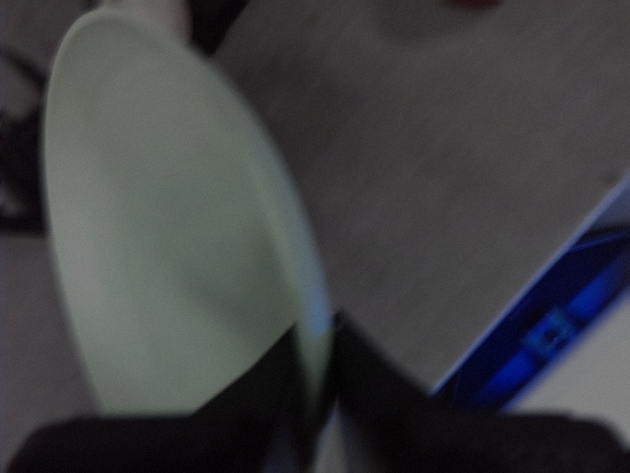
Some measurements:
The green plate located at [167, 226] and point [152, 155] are 33 mm apart.
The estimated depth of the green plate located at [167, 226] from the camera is 208 mm.
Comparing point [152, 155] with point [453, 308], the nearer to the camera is point [152, 155].
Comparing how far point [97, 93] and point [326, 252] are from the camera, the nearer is point [97, 93].
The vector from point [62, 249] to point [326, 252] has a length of 185 mm.
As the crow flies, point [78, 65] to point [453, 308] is 270 mm.
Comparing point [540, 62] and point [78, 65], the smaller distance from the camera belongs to point [78, 65].
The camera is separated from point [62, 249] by 234 mm.
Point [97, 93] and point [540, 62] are 293 mm apart.
